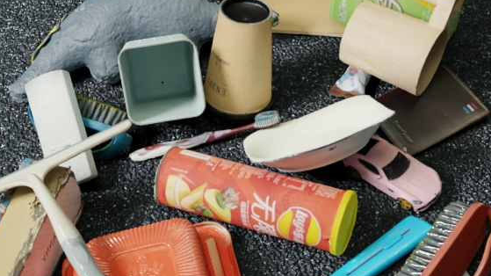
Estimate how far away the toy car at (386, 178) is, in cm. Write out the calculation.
Edge pixels: (351, 154), (431, 203)
Actual size parallel to the image plane ≈ 10.6 cm
Size in the image = √((431 - 351)² + (203 - 154)²) = 94 px
Focal length ≈ 810 px
Depth = focal length × actual size / size in the image = 810 × 10.6 / 94 = 91.3 cm
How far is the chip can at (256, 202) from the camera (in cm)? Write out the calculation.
Edge pixels: (156, 175), (354, 225)
Actual size parallel to the image plane ≈ 22.3 cm
Size in the image = √((354 - 156)² + (225 - 175)²) = 204 px
Depth = focal length × actual size / size in the image = 810 × 22.3 / 204 = 88.5 cm
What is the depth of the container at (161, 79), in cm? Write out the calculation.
Edge pixels: (154, 37), (168, 121)
Actual size parallel to the image plane ≈ 10.2 cm
Size in the image = √((168 - 154)² + (121 - 37)²) = 85 px
Depth = focal length × actual size / size in the image = 810 × 10.2 / 85 = 97.2 cm
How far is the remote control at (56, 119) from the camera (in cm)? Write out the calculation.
Edge pixels: (47, 72), (79, 182)
Actual size parallel to the image plane ≈ 13.4 cm
Size in the image = √((79 - 47)² + (182 - 72)²) = 115 px
Depth = focal length × actual size / size in the image = 810 × 13.4 / 115 = 94.4 cm
